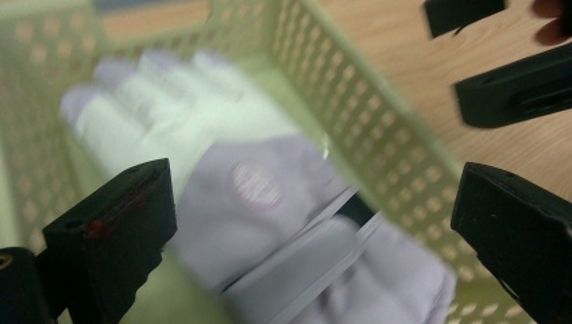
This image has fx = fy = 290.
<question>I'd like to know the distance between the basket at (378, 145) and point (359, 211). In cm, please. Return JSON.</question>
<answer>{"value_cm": 6.5}</answer>
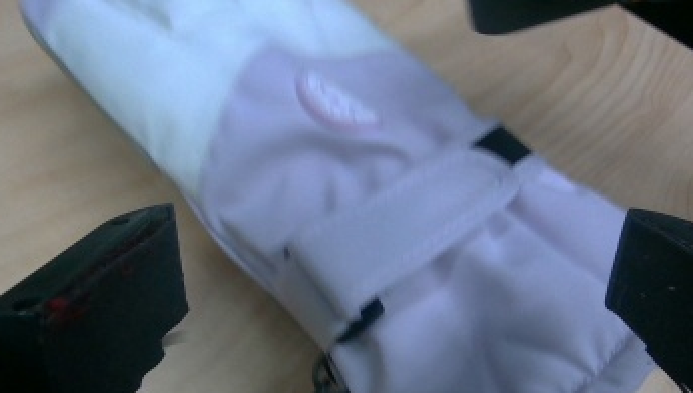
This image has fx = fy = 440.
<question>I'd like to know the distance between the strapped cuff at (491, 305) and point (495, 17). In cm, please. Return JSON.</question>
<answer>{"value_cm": 8.2}</answer>
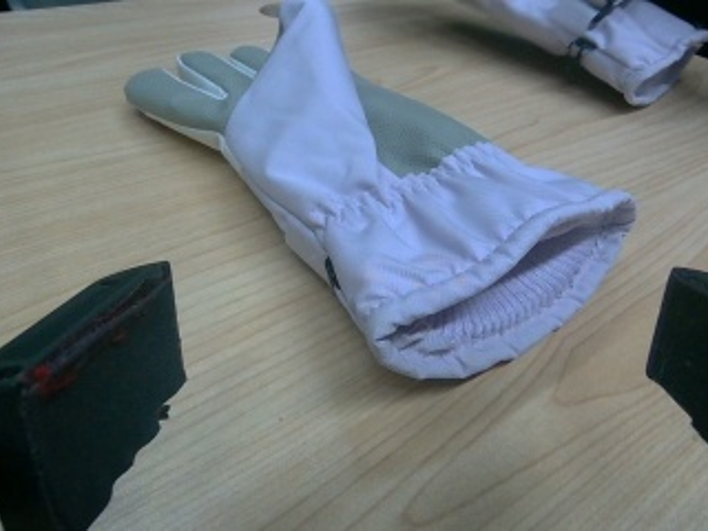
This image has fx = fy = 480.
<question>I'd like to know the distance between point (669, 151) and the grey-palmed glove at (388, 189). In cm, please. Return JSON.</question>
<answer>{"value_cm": 19.5}</answer>
